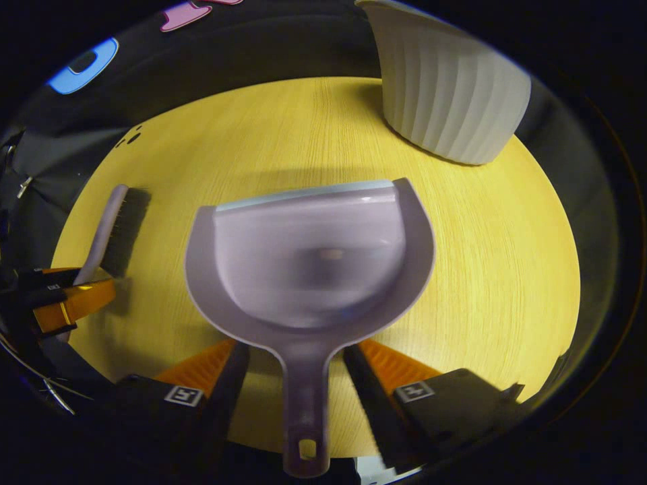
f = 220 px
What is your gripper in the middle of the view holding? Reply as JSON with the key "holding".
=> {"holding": "dustpan"}
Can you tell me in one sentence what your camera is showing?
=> A gripper with orange fingers holds a light purple dustpan over a yellow wood-grain table, with a small brush at the left and a pale ribbed container at the top right.
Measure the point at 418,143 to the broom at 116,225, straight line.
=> 47.4 centimetres
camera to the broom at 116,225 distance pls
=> 23.3 centimetres
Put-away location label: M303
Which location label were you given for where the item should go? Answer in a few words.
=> Location M303
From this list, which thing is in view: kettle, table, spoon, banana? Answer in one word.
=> Table
